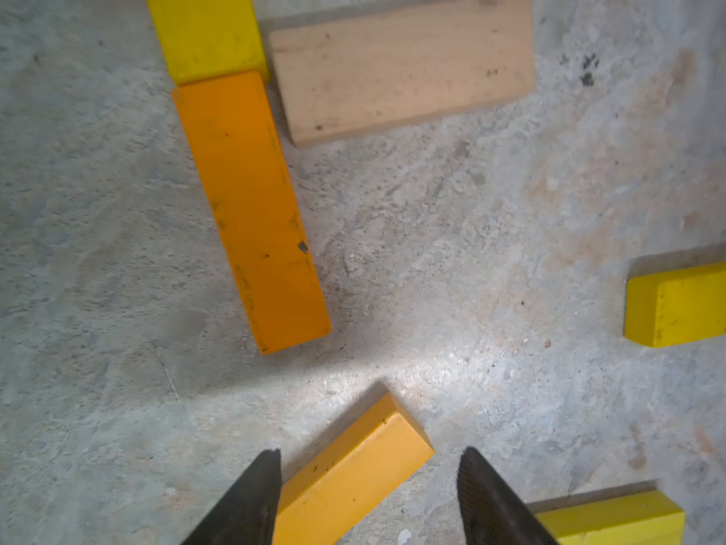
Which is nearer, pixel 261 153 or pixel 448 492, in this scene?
pixel 261 153

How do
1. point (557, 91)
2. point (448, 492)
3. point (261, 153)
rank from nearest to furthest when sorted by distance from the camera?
point (261, 153) < point (557, 91) < point (448, 492)

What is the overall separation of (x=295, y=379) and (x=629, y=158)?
0.561 ft

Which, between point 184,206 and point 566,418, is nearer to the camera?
point 184,206

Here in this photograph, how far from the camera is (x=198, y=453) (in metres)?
0.130

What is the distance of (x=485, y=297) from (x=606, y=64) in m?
0.100

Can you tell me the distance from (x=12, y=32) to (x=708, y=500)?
38.4 cm

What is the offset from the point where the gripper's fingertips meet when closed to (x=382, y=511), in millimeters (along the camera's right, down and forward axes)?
(8, 57, 54)

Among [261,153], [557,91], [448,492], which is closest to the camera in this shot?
[261,153]

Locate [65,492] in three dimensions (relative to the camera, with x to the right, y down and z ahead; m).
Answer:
(-0.124, 0.086, 0.125)

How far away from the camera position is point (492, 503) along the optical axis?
0.068 m

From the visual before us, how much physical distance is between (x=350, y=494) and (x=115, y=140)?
154 mm

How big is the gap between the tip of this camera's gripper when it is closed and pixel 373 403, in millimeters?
43

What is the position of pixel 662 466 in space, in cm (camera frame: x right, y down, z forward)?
(17.1, 10.3, 16.4)

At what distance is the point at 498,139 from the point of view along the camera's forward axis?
0.407 feet

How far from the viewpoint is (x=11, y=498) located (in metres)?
0.123

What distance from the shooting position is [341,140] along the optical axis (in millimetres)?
118

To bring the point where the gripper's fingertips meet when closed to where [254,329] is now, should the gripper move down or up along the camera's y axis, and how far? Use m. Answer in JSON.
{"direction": "up", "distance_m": 0.035}

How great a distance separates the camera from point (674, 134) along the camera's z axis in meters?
0.133

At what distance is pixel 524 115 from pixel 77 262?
17.8 cm

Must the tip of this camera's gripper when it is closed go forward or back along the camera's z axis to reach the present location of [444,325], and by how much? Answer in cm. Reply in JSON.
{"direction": "forward", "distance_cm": 4.1}

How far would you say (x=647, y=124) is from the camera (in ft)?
0.430

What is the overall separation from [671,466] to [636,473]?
2.3cm

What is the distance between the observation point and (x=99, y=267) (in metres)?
0.114

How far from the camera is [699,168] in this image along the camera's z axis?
0.451 ft

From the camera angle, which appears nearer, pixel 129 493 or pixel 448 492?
pixel 129 493

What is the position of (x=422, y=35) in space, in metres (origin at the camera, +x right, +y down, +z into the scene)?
(0.020, -0.072, 0.102)
